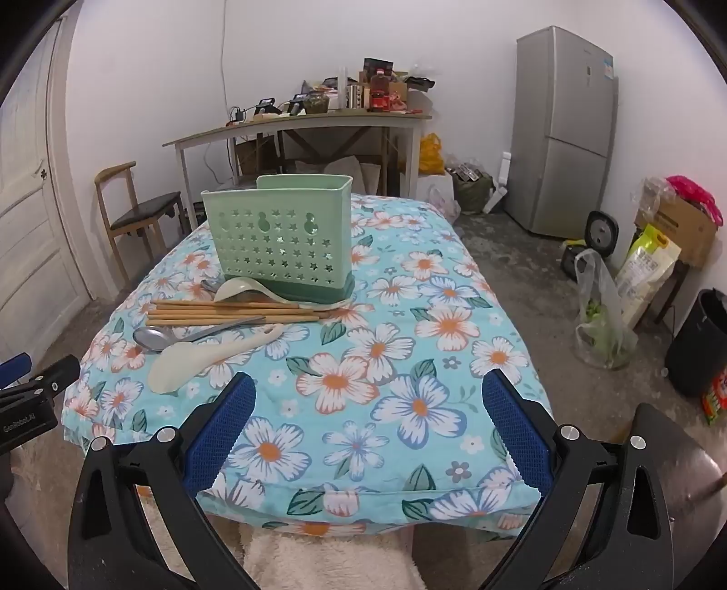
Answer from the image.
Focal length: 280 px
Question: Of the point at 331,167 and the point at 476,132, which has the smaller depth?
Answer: The point at 331,167

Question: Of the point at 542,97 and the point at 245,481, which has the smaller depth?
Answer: The point at 245,481

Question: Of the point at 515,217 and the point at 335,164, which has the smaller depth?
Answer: The point at 335,164

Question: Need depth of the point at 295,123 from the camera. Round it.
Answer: Approximately 0.9 meters

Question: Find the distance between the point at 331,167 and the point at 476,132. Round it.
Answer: Approximately 1.3 meters

